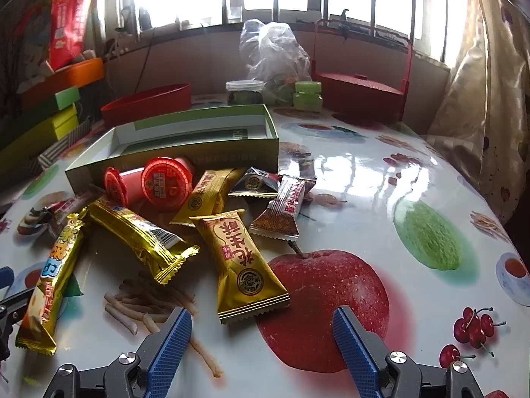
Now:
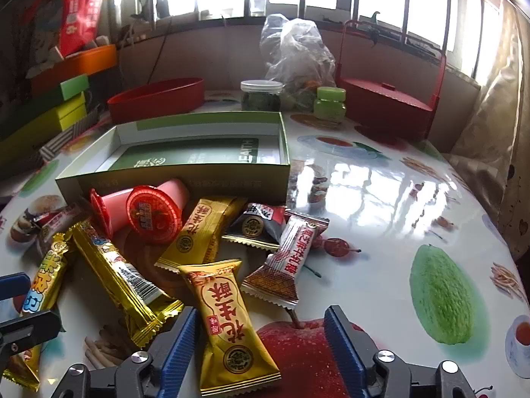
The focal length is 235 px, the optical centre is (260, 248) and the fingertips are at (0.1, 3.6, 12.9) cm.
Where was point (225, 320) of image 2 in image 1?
[236, 248]
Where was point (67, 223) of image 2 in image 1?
[80, 205]
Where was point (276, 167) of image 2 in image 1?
[267, 140]
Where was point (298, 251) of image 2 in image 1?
[294, 198]
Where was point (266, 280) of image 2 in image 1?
[270, 221]
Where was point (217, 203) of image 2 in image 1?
[220, 171]
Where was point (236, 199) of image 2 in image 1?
[236, 168]
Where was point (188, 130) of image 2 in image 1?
[182, 126]
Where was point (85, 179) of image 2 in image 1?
[96, 166]
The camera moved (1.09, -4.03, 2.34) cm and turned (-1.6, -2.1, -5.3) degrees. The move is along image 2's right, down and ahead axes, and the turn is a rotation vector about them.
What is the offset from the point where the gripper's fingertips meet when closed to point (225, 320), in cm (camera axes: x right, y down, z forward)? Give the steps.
Same point in image 1: (236, 248)
Lens distortion: small
Corrected for the turn = (236, 248) rotated by (1.6, 2.1, 5.3) degrees = (245, 240)
Shift in y = 240 - 320 = -80 px
Pixels from centre = 240 - 248 = -8 px
Depth = (focal length * move down - pixels from centre * move ahead) / shift = (235 * (-4.03) - (-8) * 2.34) / (-80) = (-947.05 - (-18.72)) / (-80) = -928.33 / (-80) = 11.6 cm
Right of the camera ≈ -1.8 cm
Down from the camera ≈ 3.7 cm
From the fingertips = (right, down, depth) - fingertips = (-1.8, 3.7, 11.6) - (0.1, 3.6, 12.9) = (-1.9, 0.1, -1.3) cm
If I closed now, would that point be between the fingertips? yes
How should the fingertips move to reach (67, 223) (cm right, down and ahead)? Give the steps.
Same point in image 1: (80, 205)
Lens distortion: too large to triangulate
Depth by eye ≈ 16.3 cm
Right of the camera ≈ -18.0 cm
Down from the camera ≈ -2.4 cm
From the fingertips = (right, down, depth) - fingertips = (-18.0, -2.4, 16.3) - (0.1, 3.6, 12.9) = (-18.1, -6.0, 3.4) cm
If I closed now, would that point be between the fingertips? no
